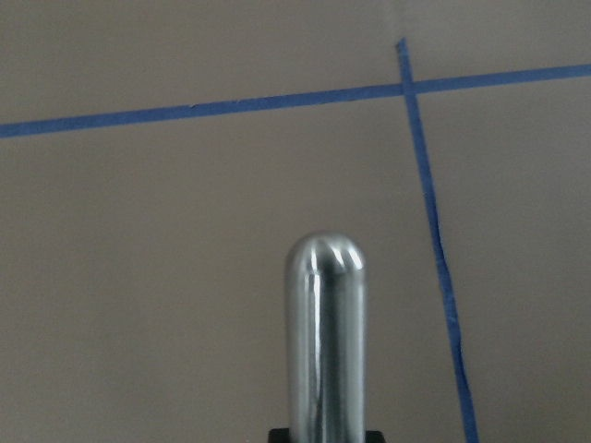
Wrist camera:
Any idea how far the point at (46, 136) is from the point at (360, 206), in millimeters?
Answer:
~236 mm
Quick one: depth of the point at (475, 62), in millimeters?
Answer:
It's roughly 364 mm from the lens.
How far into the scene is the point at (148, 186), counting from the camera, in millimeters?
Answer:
Maybe 314 mm.
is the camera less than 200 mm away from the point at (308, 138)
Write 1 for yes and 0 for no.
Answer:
0
